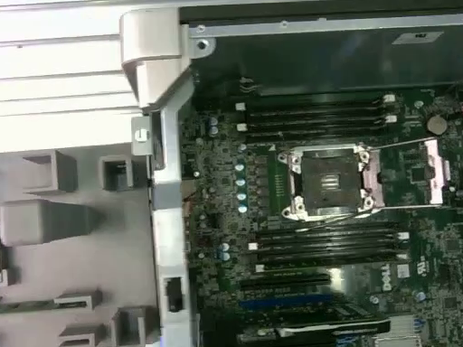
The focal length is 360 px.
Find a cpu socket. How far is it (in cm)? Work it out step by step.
Pixel: (334, 178)
Edges: (290, 184), (377, 179)
Size in the image = √((377 - 290)² + (184 - 179)²) = 87 px
True size ≈ 8.8 cm
Distance = focal length × true size / size in the image = 360 × 8.8 / 87 = 36.4 cm
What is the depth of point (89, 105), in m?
0.371
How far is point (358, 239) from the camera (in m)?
0.362
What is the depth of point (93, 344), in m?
0.335
